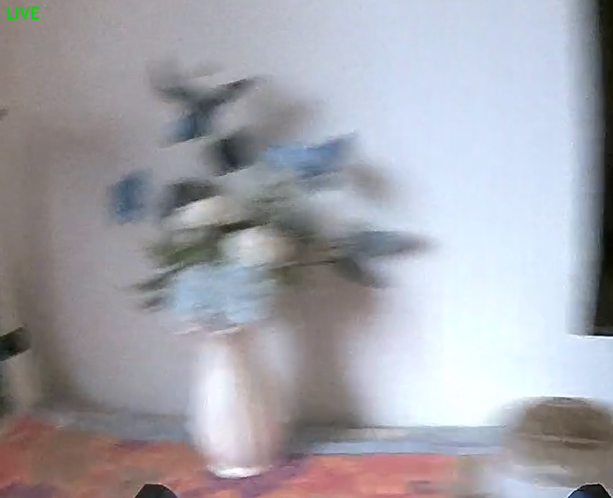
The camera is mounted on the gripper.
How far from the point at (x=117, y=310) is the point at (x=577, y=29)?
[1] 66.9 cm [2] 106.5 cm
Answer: [1] 66.9 cm
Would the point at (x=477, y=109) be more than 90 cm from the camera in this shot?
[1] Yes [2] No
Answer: [2] No
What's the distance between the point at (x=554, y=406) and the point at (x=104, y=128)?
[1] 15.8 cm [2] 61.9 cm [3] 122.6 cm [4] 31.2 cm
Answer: [2] 61.9 cm
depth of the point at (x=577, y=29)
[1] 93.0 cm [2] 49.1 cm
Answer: [2] 49.1 cm
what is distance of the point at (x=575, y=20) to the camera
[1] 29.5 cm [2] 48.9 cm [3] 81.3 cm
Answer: [2] 48.9 cm
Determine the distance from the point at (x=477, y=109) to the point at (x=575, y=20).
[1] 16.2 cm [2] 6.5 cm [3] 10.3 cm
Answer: [1] 16.2 cm
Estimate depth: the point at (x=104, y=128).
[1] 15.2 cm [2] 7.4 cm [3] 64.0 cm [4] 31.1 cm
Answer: [3] 64.0 cm
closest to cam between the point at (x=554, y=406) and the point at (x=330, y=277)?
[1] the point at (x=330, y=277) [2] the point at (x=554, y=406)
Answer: [2] the point at (x=554, y=406)
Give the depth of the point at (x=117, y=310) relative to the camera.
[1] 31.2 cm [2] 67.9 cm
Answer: [2] 67.9 cm
